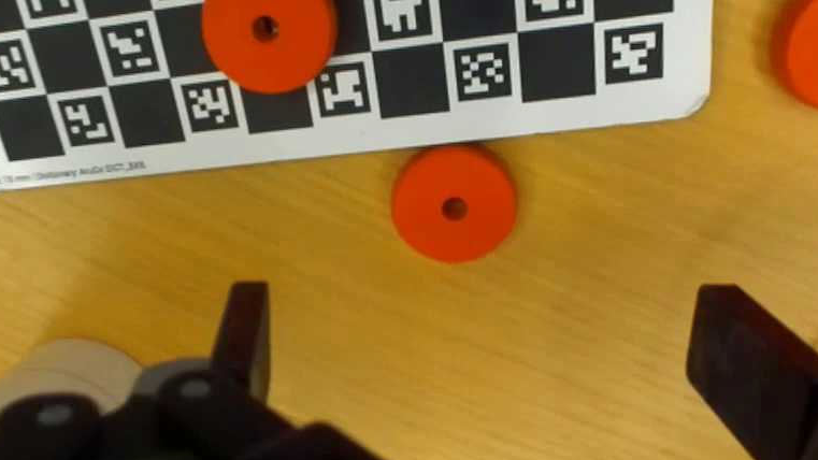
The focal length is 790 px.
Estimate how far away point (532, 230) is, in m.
0.244
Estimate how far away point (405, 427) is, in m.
0.276
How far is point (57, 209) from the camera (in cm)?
26.5
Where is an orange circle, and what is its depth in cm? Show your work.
Pixel: (267, 8)
Edges: (202, 24), (335, 24)
Size in the image = 335 − 202 = 133 px
Actual size ≈ 3.7 cm
Distance from the camera = focal length × actual size ÷ size in the image = 790 × 3.7 ÷ 133 = 22.0 cm
